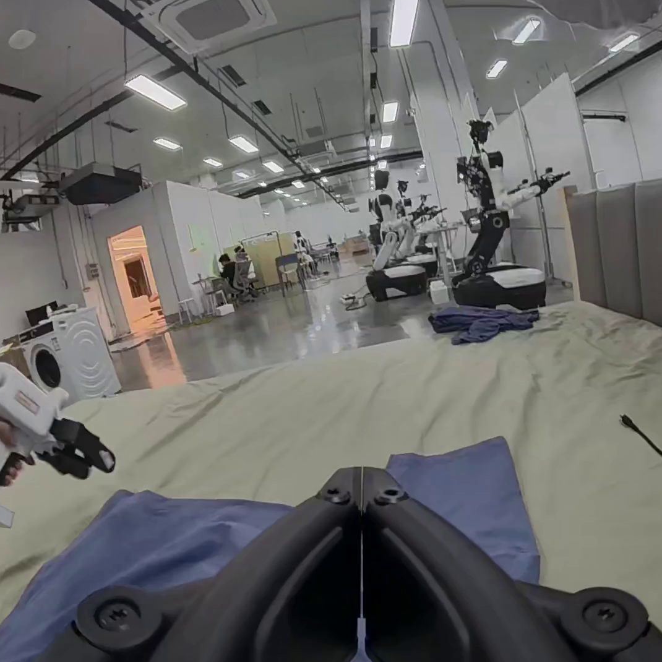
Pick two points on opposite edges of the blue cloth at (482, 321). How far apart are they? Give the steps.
True size ≈ 32.1 cm
Endpoints: (433, 327), (538, 316)
Size in pixels = sqrt((538 - 433)^2 + (327 - 316)^2) = 106 px
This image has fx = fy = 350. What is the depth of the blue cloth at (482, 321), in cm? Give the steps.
Depth = focal length * true size / size in pixels = 350 * 32.1 / 106 = 106.0 cm
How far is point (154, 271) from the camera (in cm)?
678.6
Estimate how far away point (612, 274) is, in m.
0.815
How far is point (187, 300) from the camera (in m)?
6.770
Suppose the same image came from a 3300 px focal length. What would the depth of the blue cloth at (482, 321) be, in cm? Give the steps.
Depth = focal length * true size / size in pixels = 3300 * 32.1 / 106 = 999.3 cm
